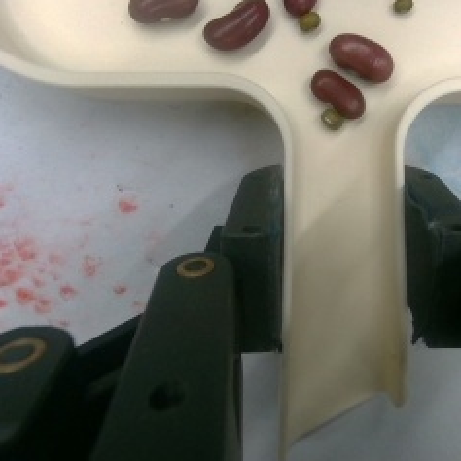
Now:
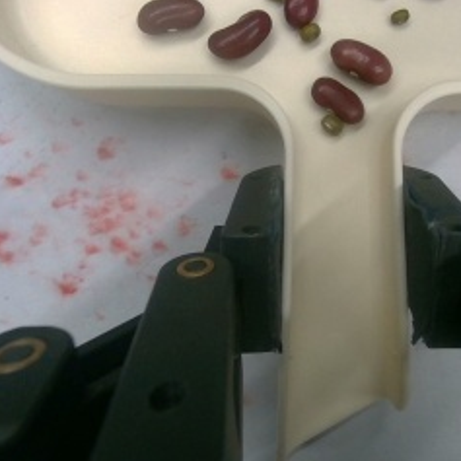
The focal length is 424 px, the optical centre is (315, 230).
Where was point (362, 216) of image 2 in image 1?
moved
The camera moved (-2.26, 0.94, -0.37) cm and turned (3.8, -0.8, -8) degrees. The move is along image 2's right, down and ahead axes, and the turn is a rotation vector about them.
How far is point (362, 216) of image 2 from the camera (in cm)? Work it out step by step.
Match in image 1: it moved, so can't triangulate
Depth by eye ≈ 10.3 cm
